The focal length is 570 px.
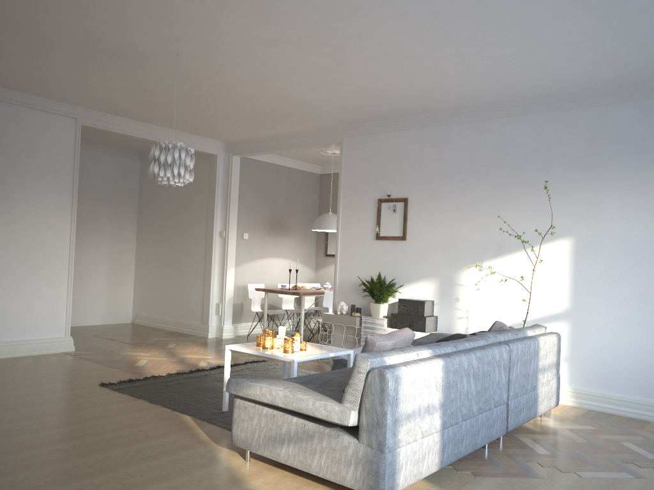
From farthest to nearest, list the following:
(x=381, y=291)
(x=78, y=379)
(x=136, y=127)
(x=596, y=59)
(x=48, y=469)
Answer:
1. (x=136, y=127)
2. (x=381, y=291)
3. (x=78, y=379)
4. (x=596, y=59)
5. (x=48, y=469)

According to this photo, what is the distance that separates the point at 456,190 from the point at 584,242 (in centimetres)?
136

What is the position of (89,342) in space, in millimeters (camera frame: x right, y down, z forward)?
(-3009, 1122, 7182)

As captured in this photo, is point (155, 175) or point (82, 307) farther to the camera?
point (82, 307)

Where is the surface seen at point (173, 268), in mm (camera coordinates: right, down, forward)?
(-2345, 229, 8646)

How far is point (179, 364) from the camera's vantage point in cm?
602

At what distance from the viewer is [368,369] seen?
2716mm

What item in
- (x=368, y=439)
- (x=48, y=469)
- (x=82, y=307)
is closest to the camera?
(x=368, y=439)

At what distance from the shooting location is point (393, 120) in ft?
20.6

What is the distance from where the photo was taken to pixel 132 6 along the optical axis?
3696 mm

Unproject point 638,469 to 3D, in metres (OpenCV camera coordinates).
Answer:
(1.92, 1.32, 3.48)

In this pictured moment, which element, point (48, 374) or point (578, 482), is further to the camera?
point (48, 374)

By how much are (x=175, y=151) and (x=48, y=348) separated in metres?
3.26

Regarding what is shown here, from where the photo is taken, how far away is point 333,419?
9.04 feet

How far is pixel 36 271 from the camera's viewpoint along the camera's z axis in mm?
6192

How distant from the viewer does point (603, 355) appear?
193 inches

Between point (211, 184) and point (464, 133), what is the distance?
385cm

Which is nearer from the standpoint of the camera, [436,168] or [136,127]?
[436,168]

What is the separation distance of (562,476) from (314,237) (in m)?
6.85

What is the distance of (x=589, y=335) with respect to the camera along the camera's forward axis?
4.98 m

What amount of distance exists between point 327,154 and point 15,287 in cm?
457

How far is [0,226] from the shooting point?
232 inches

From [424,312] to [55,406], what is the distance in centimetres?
345
